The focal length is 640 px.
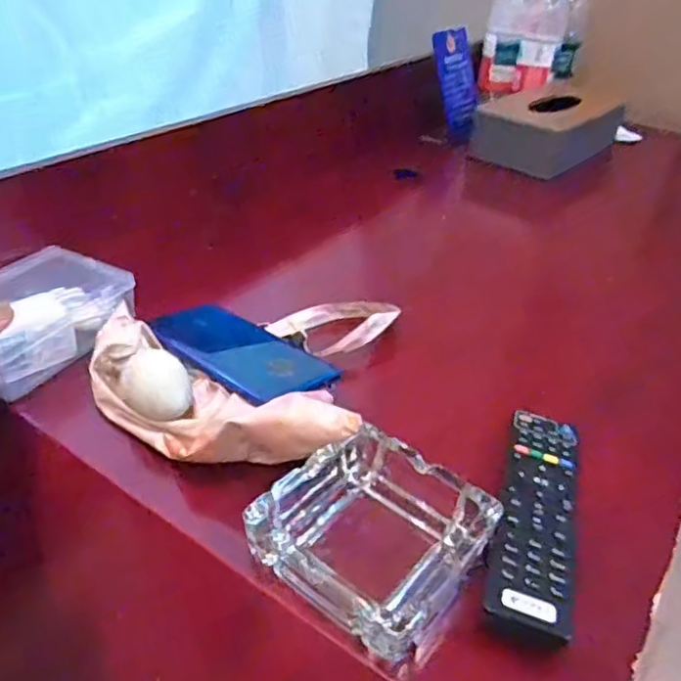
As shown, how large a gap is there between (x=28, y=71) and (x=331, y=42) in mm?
549

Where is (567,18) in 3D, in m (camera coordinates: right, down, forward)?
(0.351, -0.497, 0.988)

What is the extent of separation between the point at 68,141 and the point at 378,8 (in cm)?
95.3

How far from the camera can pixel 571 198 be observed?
1.05 meters

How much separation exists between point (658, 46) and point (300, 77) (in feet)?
1.99

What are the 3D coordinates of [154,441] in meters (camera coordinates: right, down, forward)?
(-0.117, 0.064, 0.404)

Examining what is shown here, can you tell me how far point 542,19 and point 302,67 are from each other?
38.6cm

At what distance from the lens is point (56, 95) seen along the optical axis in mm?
701

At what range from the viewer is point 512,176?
98.2cm

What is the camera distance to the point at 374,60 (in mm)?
1495

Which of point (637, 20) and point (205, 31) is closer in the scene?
point (205, 31)

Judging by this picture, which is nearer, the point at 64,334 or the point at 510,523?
the point at 510,523

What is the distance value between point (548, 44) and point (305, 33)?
0.38m

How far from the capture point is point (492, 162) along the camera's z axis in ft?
3.18

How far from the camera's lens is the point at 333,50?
1.08 m

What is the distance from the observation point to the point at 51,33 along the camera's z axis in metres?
0.67

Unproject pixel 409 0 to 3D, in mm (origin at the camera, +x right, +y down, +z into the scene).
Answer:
(149, -735, 1385)

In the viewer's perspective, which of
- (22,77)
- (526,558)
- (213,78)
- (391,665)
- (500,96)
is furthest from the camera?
(500,96)

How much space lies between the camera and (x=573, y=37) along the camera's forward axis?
1.01m

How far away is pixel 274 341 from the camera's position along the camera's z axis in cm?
48.3

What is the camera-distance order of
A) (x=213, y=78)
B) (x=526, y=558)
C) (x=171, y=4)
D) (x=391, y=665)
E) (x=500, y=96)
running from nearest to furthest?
(x=391, y=665)
(x=526, y=558)
(x=171, y=4)
(x=213, y=78)
(x=500, y=96)

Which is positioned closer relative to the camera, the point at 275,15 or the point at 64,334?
the point at 64,334

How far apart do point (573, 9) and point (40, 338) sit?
3.049 feet
